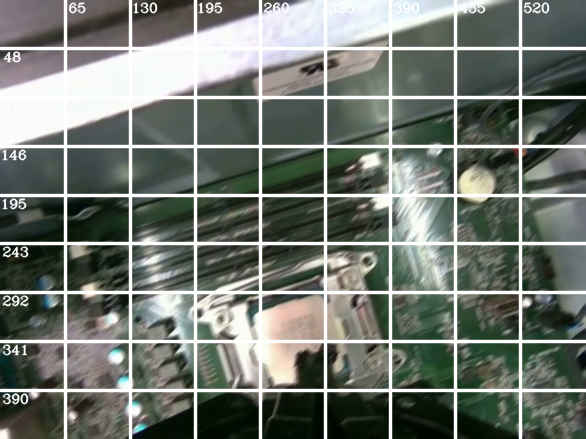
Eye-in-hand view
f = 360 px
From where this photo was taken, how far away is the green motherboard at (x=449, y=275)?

Roughly 198 millimeters

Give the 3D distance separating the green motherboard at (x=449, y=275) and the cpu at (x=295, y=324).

Roughly 88 millimeters

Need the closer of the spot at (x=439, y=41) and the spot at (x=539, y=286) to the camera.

The spot at (x=439, y=41)

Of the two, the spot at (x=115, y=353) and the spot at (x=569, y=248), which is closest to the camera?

The spot at (x=115, y=353)

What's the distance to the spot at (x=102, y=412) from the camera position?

Roughly 194 millimeters

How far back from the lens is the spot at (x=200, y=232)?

Roughly 191 millimeters

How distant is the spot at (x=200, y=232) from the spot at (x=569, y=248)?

Roughly 215 millimeters

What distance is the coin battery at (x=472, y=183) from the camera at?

Roughly 191 millimeters

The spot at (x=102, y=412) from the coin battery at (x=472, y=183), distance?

Roughly 234 millimeters

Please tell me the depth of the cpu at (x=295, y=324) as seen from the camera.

Roughly 188 millimeters

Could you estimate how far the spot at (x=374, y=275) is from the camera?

Roughly 197 millimeters

